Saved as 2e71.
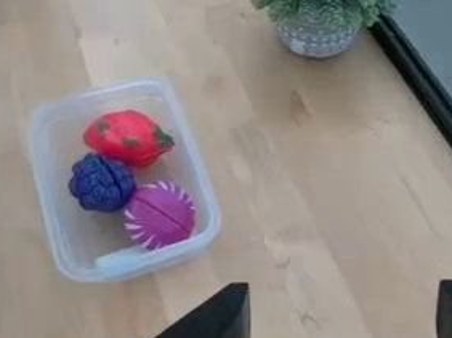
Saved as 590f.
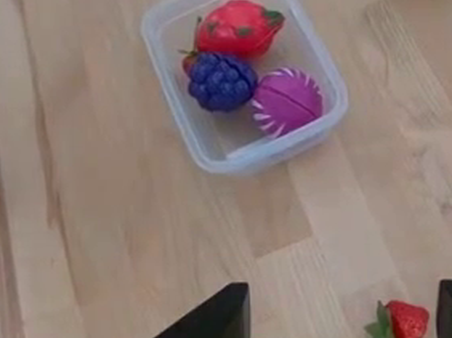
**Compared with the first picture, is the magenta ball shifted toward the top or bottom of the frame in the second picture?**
Top

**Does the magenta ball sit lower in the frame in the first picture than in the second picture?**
Yes

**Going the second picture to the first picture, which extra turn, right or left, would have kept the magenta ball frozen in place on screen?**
Left

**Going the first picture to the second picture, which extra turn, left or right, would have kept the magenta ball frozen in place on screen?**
Right

